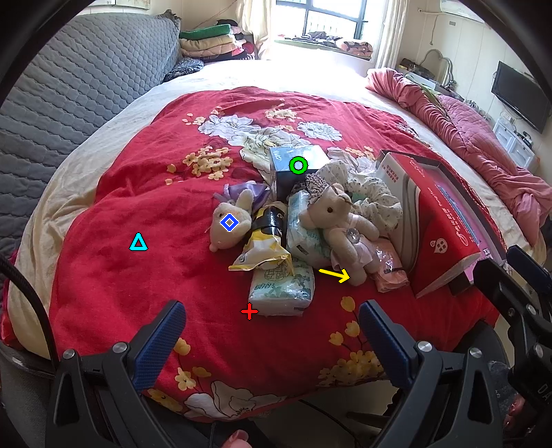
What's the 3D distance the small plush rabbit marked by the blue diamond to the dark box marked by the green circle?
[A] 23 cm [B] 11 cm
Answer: B
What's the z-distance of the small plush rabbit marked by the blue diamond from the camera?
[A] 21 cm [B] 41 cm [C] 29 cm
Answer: A
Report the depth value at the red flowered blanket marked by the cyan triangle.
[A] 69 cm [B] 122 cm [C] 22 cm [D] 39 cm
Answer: C
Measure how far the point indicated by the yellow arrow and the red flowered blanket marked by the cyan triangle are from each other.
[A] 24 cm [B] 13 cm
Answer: A
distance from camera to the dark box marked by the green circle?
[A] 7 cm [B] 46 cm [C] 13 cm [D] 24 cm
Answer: D
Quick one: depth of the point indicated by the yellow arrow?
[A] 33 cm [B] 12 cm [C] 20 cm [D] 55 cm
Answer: C
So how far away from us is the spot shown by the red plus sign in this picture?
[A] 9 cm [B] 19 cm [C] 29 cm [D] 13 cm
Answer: B
